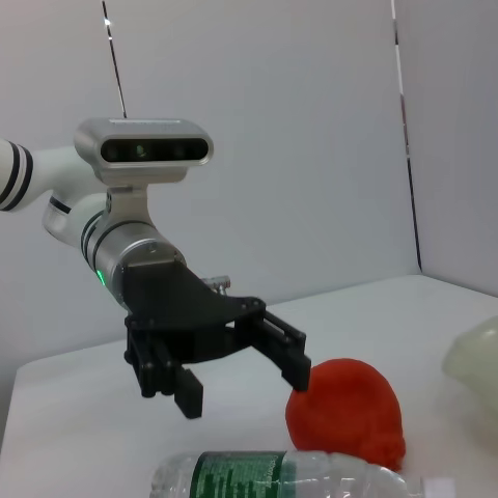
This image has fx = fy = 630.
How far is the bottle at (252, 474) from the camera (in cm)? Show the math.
True span ≈ 14.5 cm
Edges: (155, 474), (397, 474)
Apparent span = 397 - 155 = 242 px
Depth = focal length * true span / apparent span = 630 * 14.5 / 242 = 37.7 cm
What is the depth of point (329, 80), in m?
0.91
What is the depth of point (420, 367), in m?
0.62
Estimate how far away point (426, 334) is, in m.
0.71
